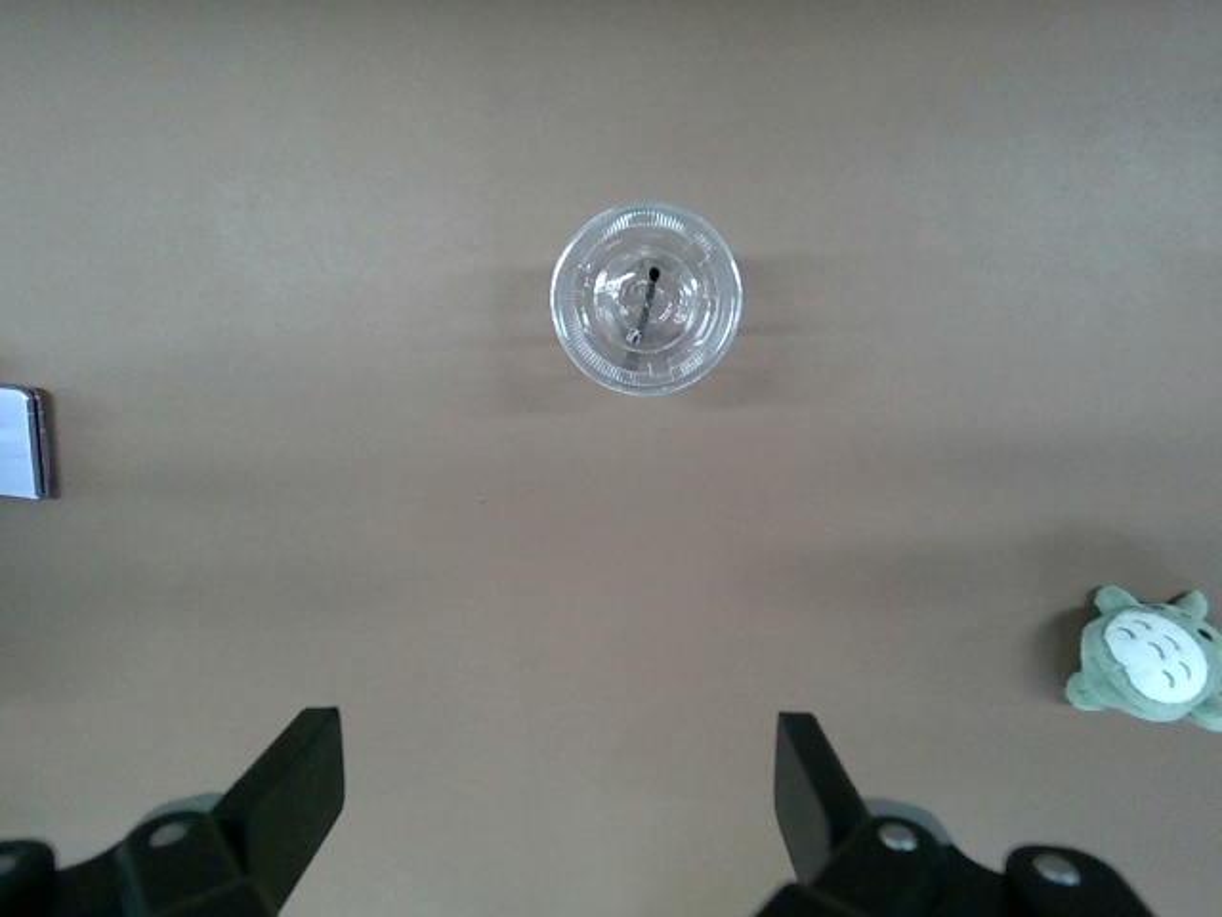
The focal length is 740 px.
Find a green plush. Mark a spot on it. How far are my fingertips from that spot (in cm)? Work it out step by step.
Where the fingertips would meet: pixel (567, 730), depth: about 16.4 cm
Green plush: pixel (1150, 660), depth: about 48.5 cm
Ahead = object depth - fingertip depth = 48.5 - 16.4 = 32.1 cm
Right of the fingertips: about 36.6 cm
Down from the fingertips: about 7.2 cm
Distance = sqrt(ahead^2 + right^2 + down^2) = sqrt(32.1^2 + 36.6^2 + 7.2^2) = 49.2 cm
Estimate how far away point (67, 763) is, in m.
0.628
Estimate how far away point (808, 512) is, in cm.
54.3
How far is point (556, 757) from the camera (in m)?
0.595
